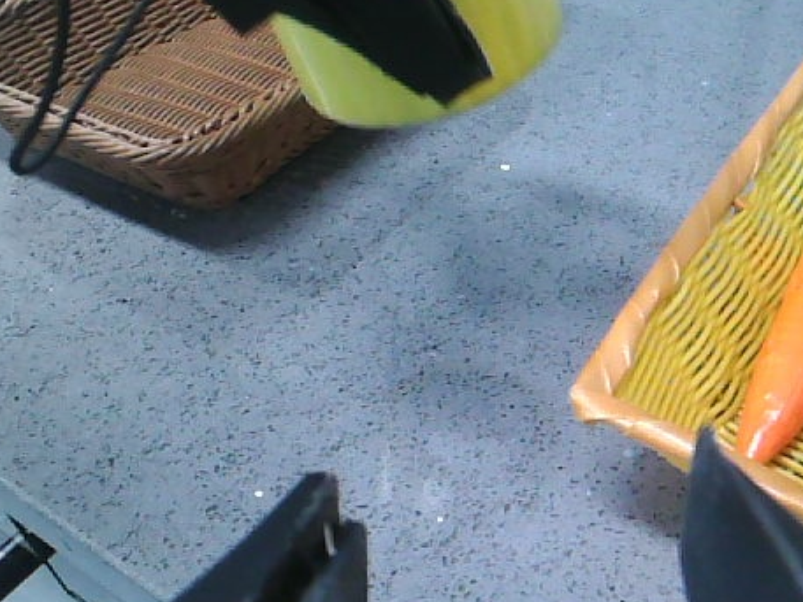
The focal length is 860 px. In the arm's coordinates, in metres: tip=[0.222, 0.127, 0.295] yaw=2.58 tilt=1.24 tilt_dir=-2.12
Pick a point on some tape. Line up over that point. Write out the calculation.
Tape: at (489, 21)
Where the gripper would land: below the picture
Gap right in the picture ≈ -0.008 m
Gap up in the picture ≈ 0.218 m
Picture right, in the arm's axes = (cos(yaw), sin(yaw)) = (cos(2.58), sin(2.58)) = (-0.846, 0.533)
Picture up, in the arm's axes = (-sin(yaw), cos(yaw)) = (-0.533, -0.846)
Move = gap right · picture right + gap up · picture up = -0.008 · (-0.846, 0.533) + 0.218 · (-0.533, -0.846) = (-0.109, -0.189) m
Goal = tip + move = (0.222, 0.127) + (-0.109, -0.189) = (0.113, -0.062) m
Distance to move = √((-0.109)² + (-0.189)²) = 0.218 m
Lined up already (within 0.02 m)? 0.218 ≥ 0.02, so no
